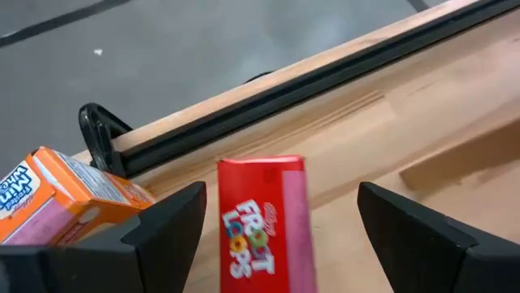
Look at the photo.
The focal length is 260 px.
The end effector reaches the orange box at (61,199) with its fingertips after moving 9.7 centimeters left, 0.4 centimeters down and 0.2 centimeters forward.
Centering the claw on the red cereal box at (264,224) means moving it 0.9 centimeters left and 0.6 centimeters down.
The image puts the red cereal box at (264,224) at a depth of 10.1 centimeters.
